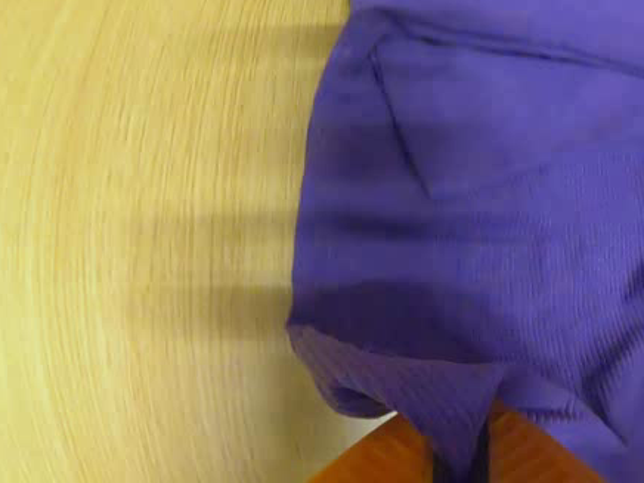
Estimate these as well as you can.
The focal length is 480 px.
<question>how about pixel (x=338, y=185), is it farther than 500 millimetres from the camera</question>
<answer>No</answer>
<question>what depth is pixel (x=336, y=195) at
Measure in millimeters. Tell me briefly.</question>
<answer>241 millimetres, roughly.</answer>
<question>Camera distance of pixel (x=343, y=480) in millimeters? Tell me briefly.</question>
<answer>95 millimetres, roughly.</answer>
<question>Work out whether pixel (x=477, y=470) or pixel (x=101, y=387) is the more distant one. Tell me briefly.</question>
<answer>My answer is pixel (x=101, y=387).</answer>
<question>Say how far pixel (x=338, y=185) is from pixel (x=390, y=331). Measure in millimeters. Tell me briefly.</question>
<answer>Around 88 millimetres.</answer>
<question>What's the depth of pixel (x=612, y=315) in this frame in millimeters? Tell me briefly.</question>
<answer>211 millimetres or so.</answer>
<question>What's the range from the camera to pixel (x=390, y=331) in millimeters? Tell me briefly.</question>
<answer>Roughly 223 millimetres.</answer>
